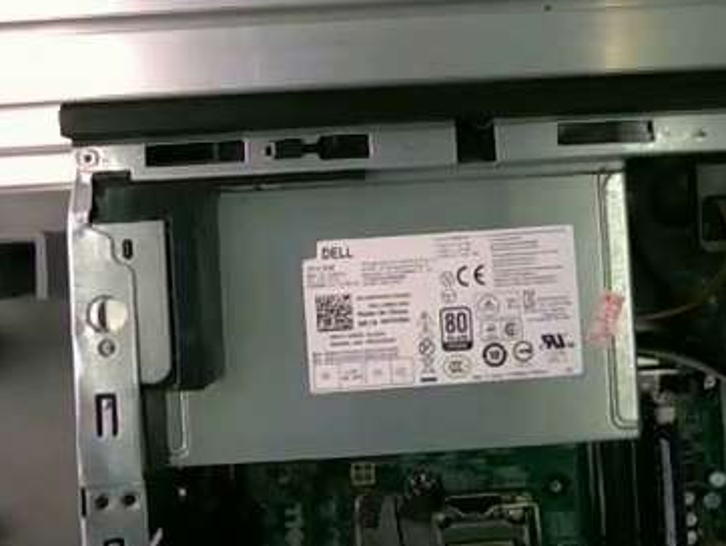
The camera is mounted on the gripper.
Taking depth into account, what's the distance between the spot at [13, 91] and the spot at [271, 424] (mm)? 241 mm
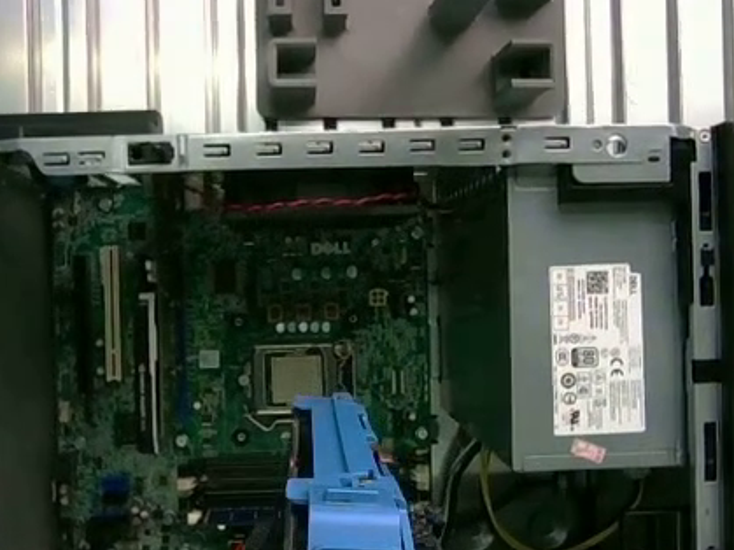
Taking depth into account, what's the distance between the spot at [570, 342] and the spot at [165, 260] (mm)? 223 mm
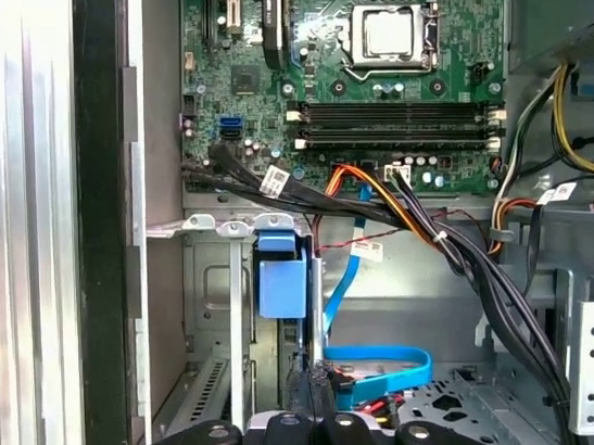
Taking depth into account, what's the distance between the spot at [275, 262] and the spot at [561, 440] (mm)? 174 mm
